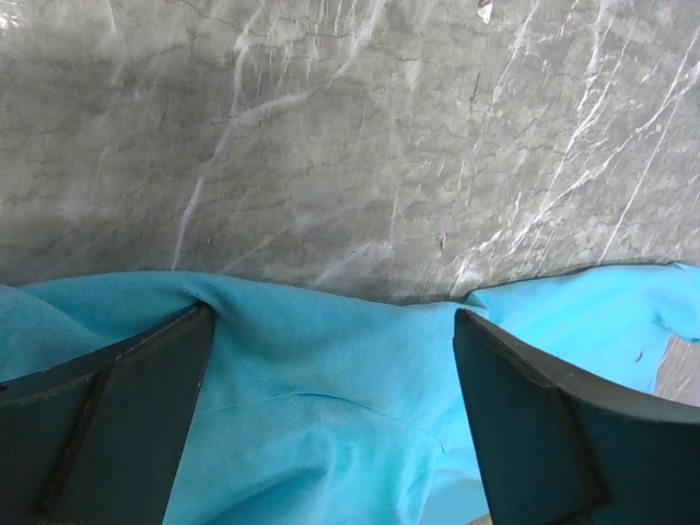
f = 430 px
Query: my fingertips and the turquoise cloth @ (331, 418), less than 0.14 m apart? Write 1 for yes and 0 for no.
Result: 1
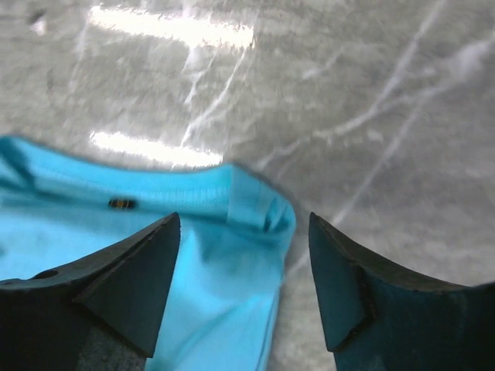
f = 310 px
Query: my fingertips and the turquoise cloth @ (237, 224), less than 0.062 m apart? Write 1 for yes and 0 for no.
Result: 1
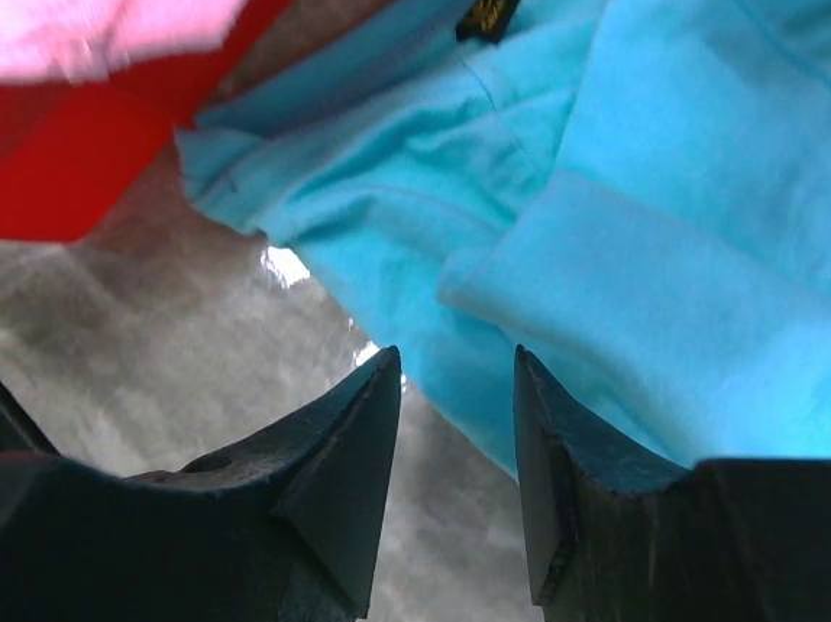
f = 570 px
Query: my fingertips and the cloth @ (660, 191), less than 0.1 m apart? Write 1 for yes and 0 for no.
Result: 1
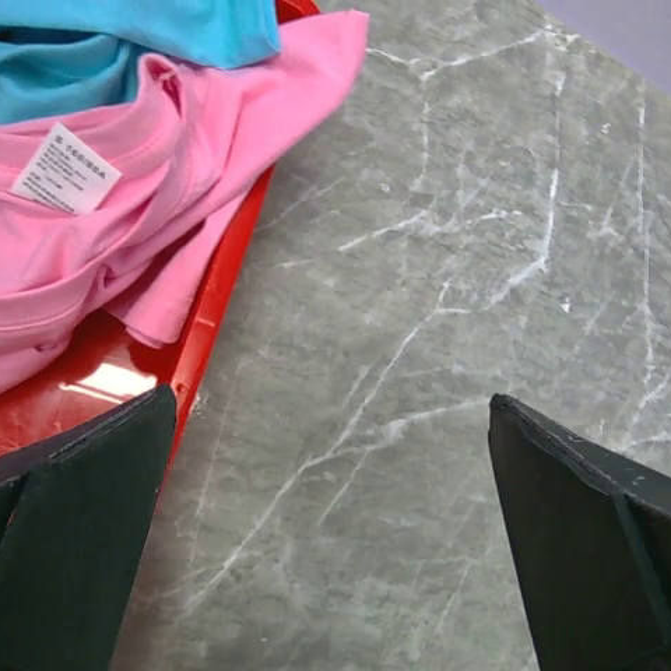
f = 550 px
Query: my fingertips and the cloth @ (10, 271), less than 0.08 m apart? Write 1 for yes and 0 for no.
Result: 0
